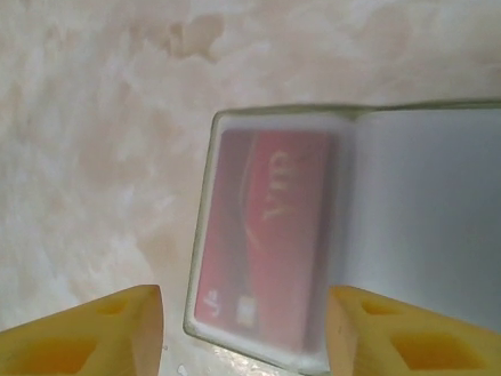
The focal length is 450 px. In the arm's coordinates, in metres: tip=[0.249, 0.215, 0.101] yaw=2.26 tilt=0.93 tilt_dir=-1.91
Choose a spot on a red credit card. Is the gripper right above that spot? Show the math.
Red credit card: at (265, 230)
Spot straight below the gripper: (383, 295)
Gap right in the image ≈ -0.043 m
Gap up in the image ≈ 0.026 m
Image right, in the arm's axes = (cos(yaw), sin(yaw)) = (cos(2.26), sin(2.26)) = (-0.636, 0.772)
Image up, in the arm's axes = (-sin(yaw), cos(yaw)) = (-0.772, -0.636)
Move = gap right · image right + gap up · image up = -0.043 · (-0.636, 0.772) + 0.026 · (-0.772, -0.636) = (0.007, -0.050) m
Target = tip + move = (0.249, 0.215) + (0.007, -0.050) = (0.256, 0.165) m
Distance to move = √(0.007² + (-0.050)²) = 0.050 m
Lined up (within 0.02 m)? 0.050 ≥ 0.02, so no
